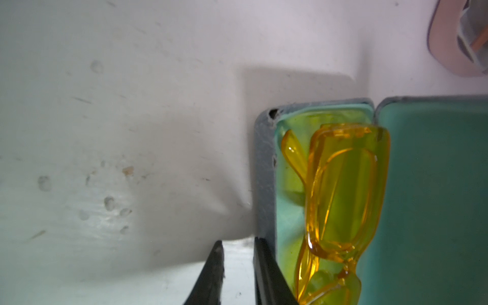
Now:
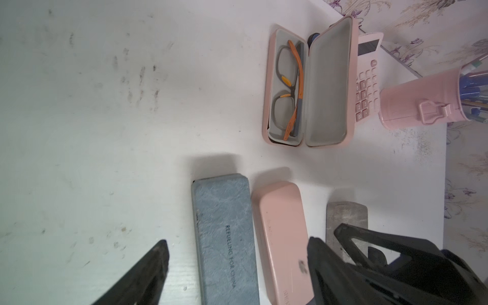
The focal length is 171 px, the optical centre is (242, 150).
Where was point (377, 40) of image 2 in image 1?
out of view
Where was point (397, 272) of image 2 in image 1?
moved
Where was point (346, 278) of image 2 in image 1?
on the gripper
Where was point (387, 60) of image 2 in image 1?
out of view
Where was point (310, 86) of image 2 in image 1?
out of view
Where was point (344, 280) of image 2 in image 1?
on the gripper
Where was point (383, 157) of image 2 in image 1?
out of view
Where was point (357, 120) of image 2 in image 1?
out of view
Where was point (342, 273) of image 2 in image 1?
on the gripper
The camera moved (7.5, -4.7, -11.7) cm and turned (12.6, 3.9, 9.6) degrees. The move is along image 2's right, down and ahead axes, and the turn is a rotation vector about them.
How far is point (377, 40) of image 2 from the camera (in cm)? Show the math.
Match in image 1: out of view, so can't triangulate
Depth ≈ 31.7 cm
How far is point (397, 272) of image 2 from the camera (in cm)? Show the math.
Match in image 1: it moved, so can't triangulate
Depth ≈ 15.2 cm
